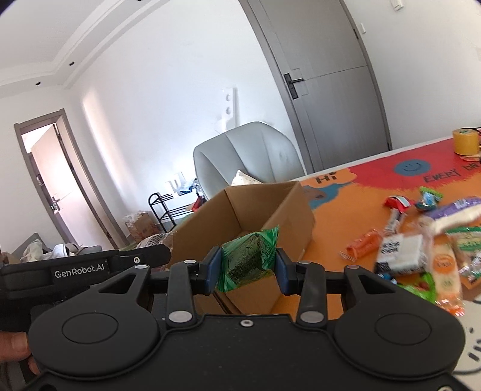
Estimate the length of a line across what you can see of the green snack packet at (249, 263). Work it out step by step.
Actual size ≈ 2.8 cm
Opposite edges: (239, 237), (256, 280)
Size in pixels = √((256 − 239)² + (280 − 237)²) = 46 px
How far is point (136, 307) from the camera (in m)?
0.056
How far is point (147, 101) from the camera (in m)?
1.993
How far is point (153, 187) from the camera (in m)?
2.441
